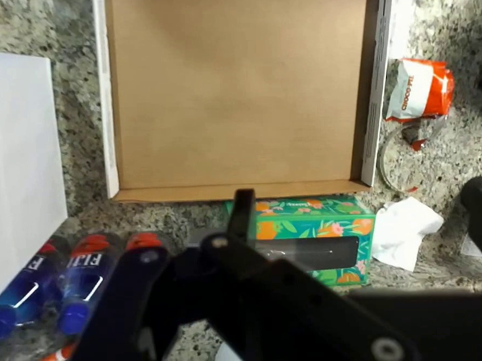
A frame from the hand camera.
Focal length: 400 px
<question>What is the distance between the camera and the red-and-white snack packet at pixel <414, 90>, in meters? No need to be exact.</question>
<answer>0.62 meters</answer>
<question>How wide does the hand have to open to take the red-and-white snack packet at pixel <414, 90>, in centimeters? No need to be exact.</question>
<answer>9 centimeters</answer>
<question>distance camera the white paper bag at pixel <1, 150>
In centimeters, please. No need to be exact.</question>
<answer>39 centimeters</answer>
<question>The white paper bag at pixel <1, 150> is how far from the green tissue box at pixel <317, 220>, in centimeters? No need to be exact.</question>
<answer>39 centimeters</answer>
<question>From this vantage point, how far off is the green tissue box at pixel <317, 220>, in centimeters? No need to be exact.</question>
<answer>59 centimeters</answer>
